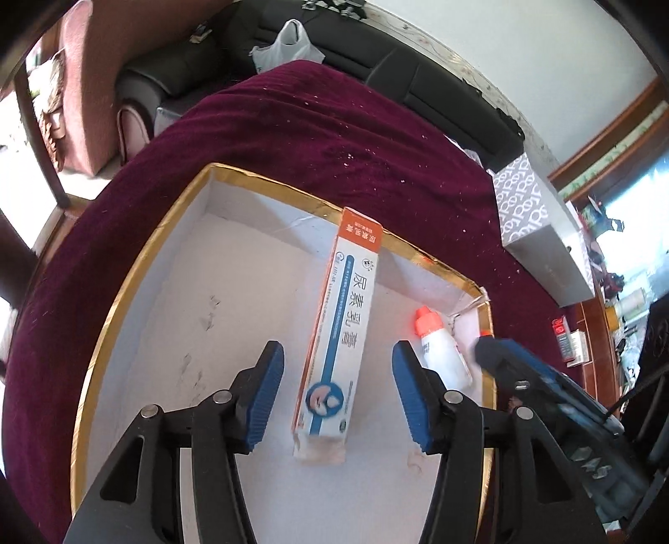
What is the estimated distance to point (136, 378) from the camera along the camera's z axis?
0.093m

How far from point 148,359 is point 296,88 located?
1.116 feet

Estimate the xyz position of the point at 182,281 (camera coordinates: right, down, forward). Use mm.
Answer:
(-86, -1, 125)

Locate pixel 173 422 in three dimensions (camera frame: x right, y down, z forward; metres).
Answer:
(-0.054, 0.046, 0.063)

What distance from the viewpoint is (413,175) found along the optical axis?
0.291 m

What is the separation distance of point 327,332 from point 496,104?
5.619 ft

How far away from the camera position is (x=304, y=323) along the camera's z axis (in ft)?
0.495

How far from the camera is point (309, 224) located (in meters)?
0.157

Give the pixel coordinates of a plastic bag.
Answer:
(288, 43)

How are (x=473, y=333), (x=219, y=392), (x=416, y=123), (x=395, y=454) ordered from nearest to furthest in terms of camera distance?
(x=219, y=392) < (x=395, y=454) < (x=473, y=333) < (x=416, y=123)

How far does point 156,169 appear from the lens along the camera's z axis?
0.450 feet

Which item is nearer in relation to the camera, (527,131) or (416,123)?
(416,123)

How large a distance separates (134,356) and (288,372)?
86 millimetres

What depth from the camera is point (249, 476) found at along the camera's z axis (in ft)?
0.326

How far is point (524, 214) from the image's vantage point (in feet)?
1.033

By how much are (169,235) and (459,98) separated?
1426 mm

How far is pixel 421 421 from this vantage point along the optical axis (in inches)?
2.81

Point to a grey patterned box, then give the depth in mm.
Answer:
(539, 234), 288 mm

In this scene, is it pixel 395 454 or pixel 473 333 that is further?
pixel 473 333

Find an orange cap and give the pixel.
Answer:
[428, 322]
